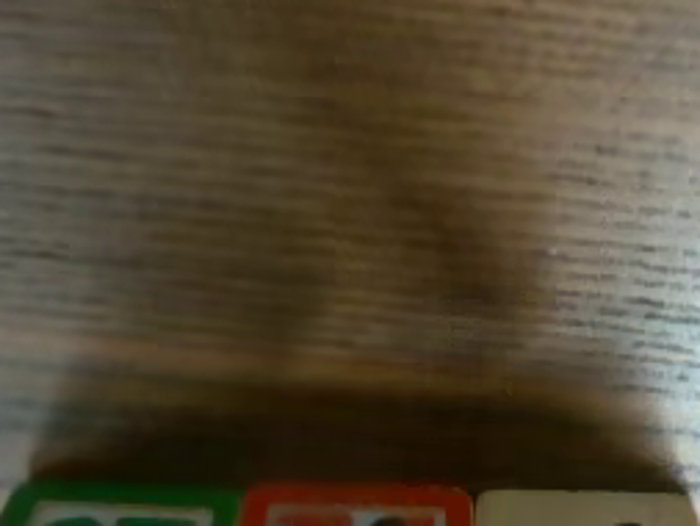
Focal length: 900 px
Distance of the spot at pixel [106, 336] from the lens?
11.6cm
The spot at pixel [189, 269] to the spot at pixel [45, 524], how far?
3.9cm
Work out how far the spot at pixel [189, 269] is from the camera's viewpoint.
10.9cm
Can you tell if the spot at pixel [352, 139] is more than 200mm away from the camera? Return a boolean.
false
